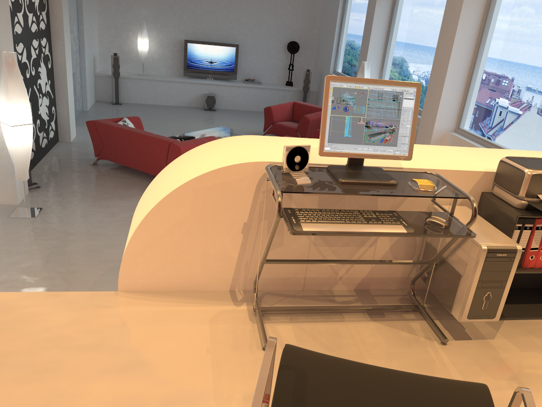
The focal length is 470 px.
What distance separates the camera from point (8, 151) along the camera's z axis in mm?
5125

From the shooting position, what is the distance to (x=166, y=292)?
2.47 metres

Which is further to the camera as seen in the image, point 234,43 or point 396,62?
point 234,43

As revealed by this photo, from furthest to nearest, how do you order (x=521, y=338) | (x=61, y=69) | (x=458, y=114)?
(x=61, y=69), (x=458, y=114), (x=521, y=338)

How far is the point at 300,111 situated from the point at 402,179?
299 inches

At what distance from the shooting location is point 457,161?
2651 mm

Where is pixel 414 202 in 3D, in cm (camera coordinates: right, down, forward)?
(77, -1, 252)

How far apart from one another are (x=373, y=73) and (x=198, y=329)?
732 cm

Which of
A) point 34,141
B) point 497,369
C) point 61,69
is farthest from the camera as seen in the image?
point 61,69

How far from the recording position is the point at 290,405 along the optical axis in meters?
1.24

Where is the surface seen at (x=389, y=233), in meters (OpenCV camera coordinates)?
(0.49, 0.12, 1.94)

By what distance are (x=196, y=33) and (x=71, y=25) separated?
3419mm

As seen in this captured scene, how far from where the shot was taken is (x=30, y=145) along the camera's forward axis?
5.11 meters

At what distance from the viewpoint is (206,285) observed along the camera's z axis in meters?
2.51

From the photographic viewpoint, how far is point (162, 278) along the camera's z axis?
2450mm

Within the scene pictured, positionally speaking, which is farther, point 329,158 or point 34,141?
point 34,141

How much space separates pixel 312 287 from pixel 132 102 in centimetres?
1015

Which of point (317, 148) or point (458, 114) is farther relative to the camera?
point (458, 114)

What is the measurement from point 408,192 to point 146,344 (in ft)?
4.41

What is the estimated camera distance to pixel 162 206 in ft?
7.53

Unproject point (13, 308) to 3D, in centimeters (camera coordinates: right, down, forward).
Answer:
(-122, 50, 223)

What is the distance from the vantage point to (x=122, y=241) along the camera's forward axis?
5.02 meters

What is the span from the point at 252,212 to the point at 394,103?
863 mm
